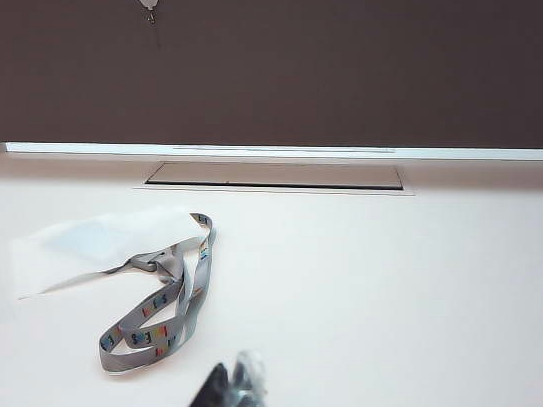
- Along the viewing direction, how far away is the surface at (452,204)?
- Depth: 57.9 cm.
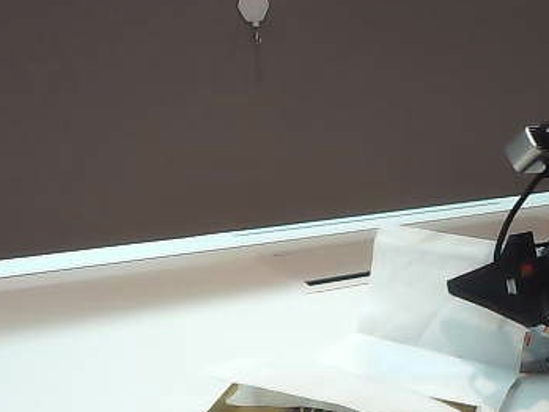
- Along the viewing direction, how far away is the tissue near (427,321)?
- Depth: 53.3 cm.
